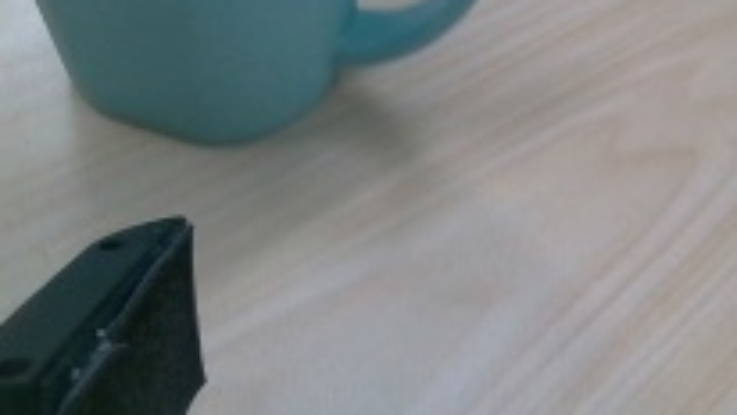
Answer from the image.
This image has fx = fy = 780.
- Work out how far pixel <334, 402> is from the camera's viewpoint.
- 155 mm
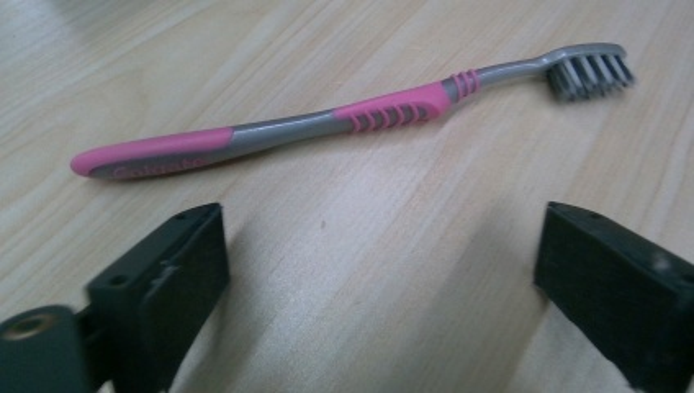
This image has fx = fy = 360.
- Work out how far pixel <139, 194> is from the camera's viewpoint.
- 109 mm
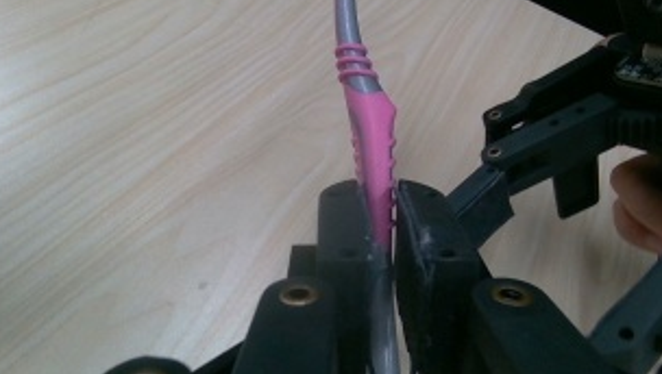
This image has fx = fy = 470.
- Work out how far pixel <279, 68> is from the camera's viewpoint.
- 299 mm
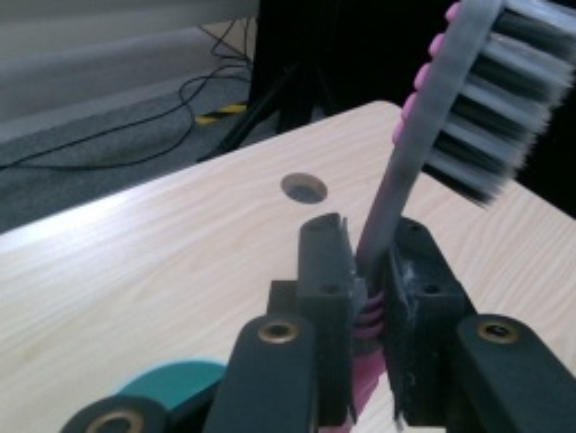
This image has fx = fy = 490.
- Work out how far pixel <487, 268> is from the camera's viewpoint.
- 465 mm
